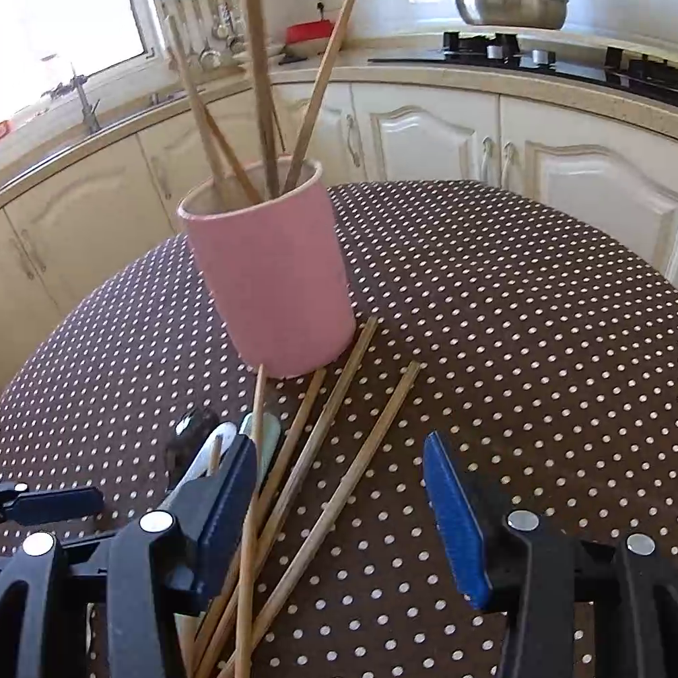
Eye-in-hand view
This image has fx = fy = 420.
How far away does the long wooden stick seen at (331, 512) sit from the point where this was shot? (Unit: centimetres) 18.0 centimeters
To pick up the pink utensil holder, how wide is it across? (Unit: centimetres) 7.7 centimeters
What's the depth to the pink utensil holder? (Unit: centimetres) 20.5 centimeters
